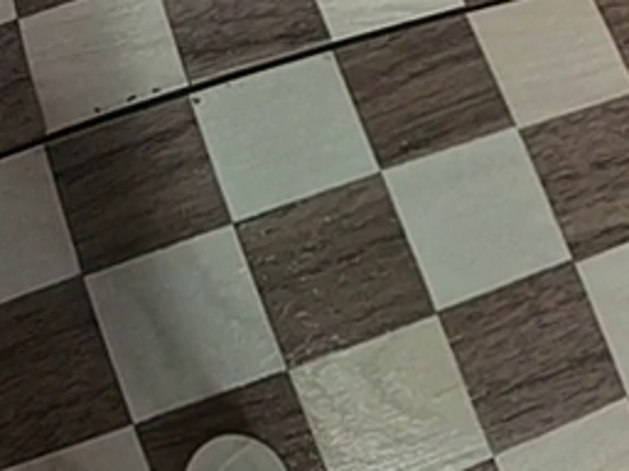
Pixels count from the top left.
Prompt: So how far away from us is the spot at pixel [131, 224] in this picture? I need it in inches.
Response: The spot at pixel [131, 224] lies at roughly 6.3in from the camera.

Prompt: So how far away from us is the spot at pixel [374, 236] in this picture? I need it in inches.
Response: The spot at pixel [374, 236] lies at roughly 6.4in from the camera.

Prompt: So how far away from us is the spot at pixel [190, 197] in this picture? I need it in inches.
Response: The spot at pixel [190, 197] lies at roughly 6.4in from the camera.

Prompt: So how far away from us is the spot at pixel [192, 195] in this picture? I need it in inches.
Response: The spot at pixel [192, 195] lies at roughly 6.4in from the camera.

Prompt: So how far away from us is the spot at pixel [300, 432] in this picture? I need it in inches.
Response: The spot at pixel [300, 432] lies at roughly 6.0in from the camera.

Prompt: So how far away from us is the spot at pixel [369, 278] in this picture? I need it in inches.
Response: The spot at pixel [369, 278] lies at roughly 6.3in from the camera.

